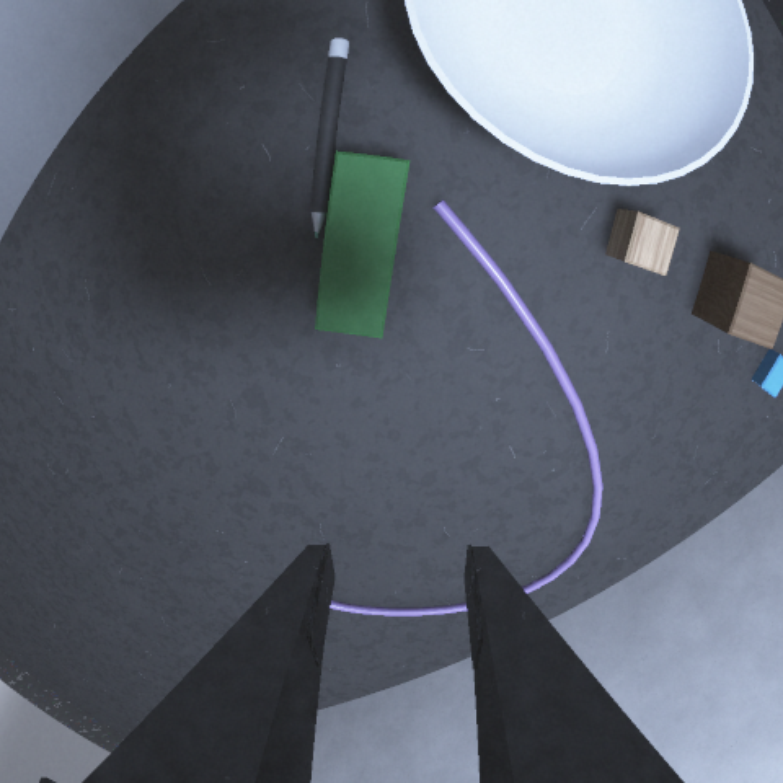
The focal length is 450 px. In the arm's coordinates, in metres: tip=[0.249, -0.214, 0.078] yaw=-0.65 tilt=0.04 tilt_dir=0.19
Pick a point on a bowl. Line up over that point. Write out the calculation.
Bowl: pixel (596, 79)
Spot straight below the gripper: (400, 339)
Gap right in the picture ≈ 0.100 m
Gap up in the picture ≈ 0.145 m
Picture right, in the arm's axes = (cos(yaw), sin(yaw)) = (cos(-0.65), sin(-0.65)) = (0.796, -0.605)
Picture up, in the arm's axes = (-sin(yaw), cos(yaw)) = (0.605, 0.796)
Move = gap right × picture right + gap up × picture up = 0.100 × (0.796, -0.605) + 0.145 × (0.605, 0.796) = (0.167, 0.055) m
Goal = tip + move = (0.249, -0.214) + (0.167, 0.055) = (0.416, -0.159) m
Distance to move = √(0.167² + 0.055²) = 0.176 m
Lined up already (within 0.02 m)? 0.176 ≥ 0.02, so no
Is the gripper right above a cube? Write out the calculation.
Cube: pixel (641, 240)
Spot straight below the gripper: (400, 339)
Gap right in the picture ≈ 0.118 m
Gap up in the picture ≈ 0.062 m
Picture right, in the arm's axes = (cos(yaw), sin(yaw)) = (cos(-0.65), sin(-0.65)) = (0.796, -0.605)
Picture up, in the arm's axes = (-sin(yaw), cos(yaw)) = (0.605, 0.796)
Move = gap right × picture right + gap up × picture up = 0.118 × (0.796, -0.605) + 0.062 × (0.605, 0.796) = (0.131, -0.022) m
Goal = tip + move = (0.249, -0.214) + (0.131, -0.022) = (0.380, -0.236) m
Distance to move = √(0.131² + (-0.022)²) = 0.133 m
Lined up (within 0.02 m)? 0.133 ≥ 0.02, so no
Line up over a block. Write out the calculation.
Block: pixel (361, 243)
Spot straight below the gripper: (400, 339)
Gap right in the picture ≈ -0.017 m
Gap up in the picture ≈ 0.054 m
Picture right, in the arm's axes = (cos(yaw), sin(yaw)) = (cos(-0.65), sin(-0.65)) = (0.796, -0.605)
Picture up, in the arm's axes = (-sin(yaw), cos(yaw)) = (0.605, 0.796)
Move = gap right × picture right + gap up × picture up = -0.017 × (0.796, -0.605) + 0.054 × (0.605, 0.796) = (0.019, 0.053) m
Goal = tip + move = (0.249, -0.214) + (0.019, 0.053) = (0.268, -0.161) m
Distance to move = √(0.019² + 0.053²) = 0.056 m
Lined up already (within 0.02 m)? 0.056 ≥ 0.02, so no
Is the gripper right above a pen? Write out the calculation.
Pen: pixel (328, 131)
Spot straight below the gripper: (400, 339)
Gap right in the picture ≈ -0.033 m
Gap up in the picture ≈ 0.109 m
Picture right, in the arm's axes = (cos(yaw), sin(yaw)) = (cos(-0.65), sin(-0.65)) = (0.796, -0.605)
Picture up, in the arm's axes = (-sin(yaw), cos(yaw)) = (0.605, 0.796)
Move = gap right × picture right + gap up × picture up = -0.033 × (0.796, -0.605) + 0.109 × (0.605, 0.796) = (0.040, 0.107) m
Goal = tip + move = (0.249, -0.214) + (0.040, 0.107) = (0.289, -0.107) m
Distance to move = √(0.040² + 0.107²) = 0.114 m
Lined up (within 0.02 m)? 0.114 ≥ 0.02, so no
